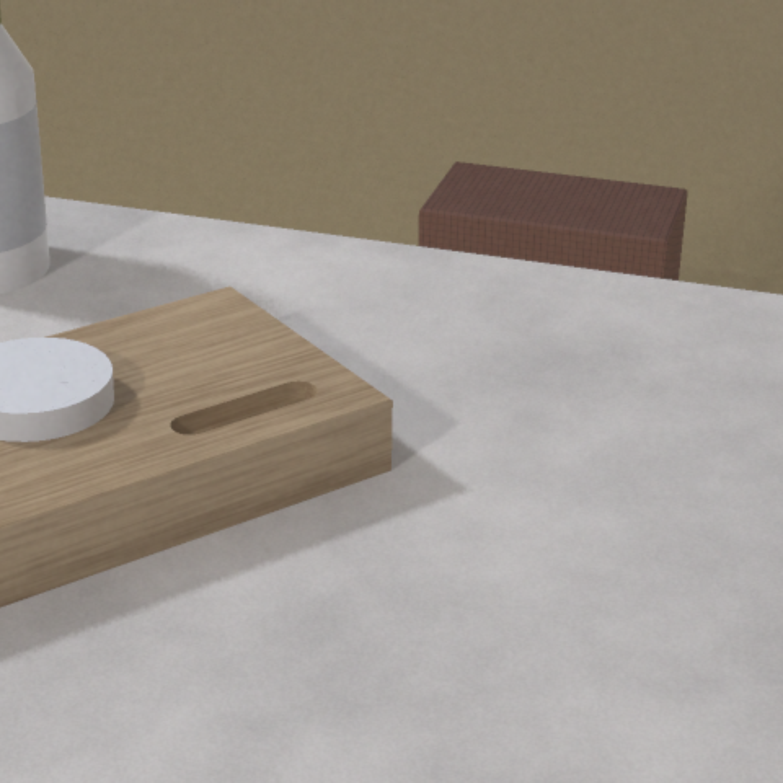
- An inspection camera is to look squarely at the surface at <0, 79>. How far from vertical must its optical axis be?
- Approx. 61°
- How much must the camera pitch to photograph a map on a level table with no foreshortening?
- Approx. 61°
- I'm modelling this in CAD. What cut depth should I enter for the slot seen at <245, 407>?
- Approx. 6 mm
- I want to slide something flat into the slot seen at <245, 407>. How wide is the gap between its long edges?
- Approx. 11 mm
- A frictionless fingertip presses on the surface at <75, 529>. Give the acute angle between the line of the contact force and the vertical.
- Approx. 90°
